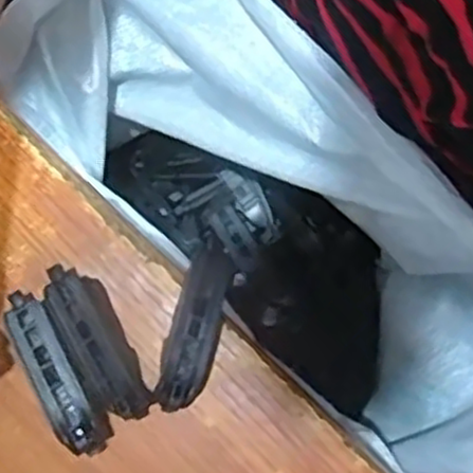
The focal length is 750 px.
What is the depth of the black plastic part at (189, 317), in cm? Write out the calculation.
Edges: (217, 244), (166, 412)
True span ≈ 8.0 cm
Span in the image = sqrt((217 - 166)^2 + (412 - 244)^2) = 176 px
Depth = focal length * true span / span in the image = 750 * 8.0 / 176 = 34.1 cm
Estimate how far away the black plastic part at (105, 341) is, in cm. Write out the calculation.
Edges: (59, 265), (134, 419)
True span ≈ 7.7 cm
Span in the image = sqrt((134 - 59)^2 + (419 - 265)^2) = 171 px
Depth = focal length * true span / span in the image = 750 * 7.7 / 171 = 33.8 cm
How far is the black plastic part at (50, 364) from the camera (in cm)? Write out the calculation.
Edges: (13, 294), (96, 454)
True span ≈ 8.1 cm
Span in the image = sqrt((96 - 13)^2 + (454 - 294)^2) = 180 px
Depth = focal length * true span / span in the image = 750 * 8.1 / 180 = 33.8 cm
